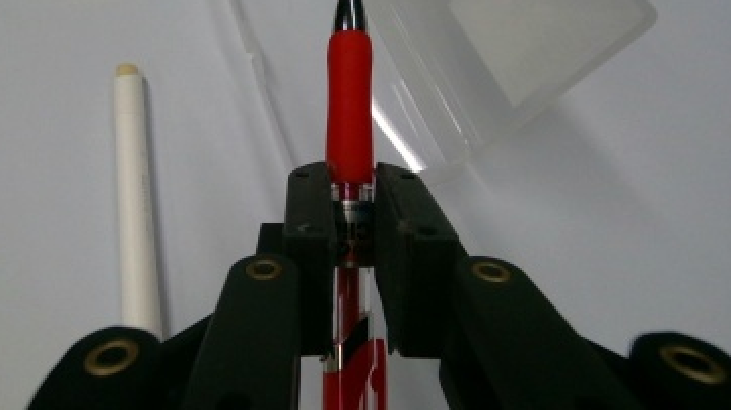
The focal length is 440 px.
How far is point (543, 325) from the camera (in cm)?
5.6
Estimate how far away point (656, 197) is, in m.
0.188
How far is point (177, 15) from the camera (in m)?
0.230
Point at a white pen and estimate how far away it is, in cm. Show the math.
Pixel: (141, 287)
Edges: (119, 202), (151, 200)
Apparent span = √((151 - 119)² + (202 - 200)²) = 32 px
Physical span ≈ 1.2 cm
Distance = focal length · physical span / apparent span = 440 · 1.2 / 32 = 16.5 cm
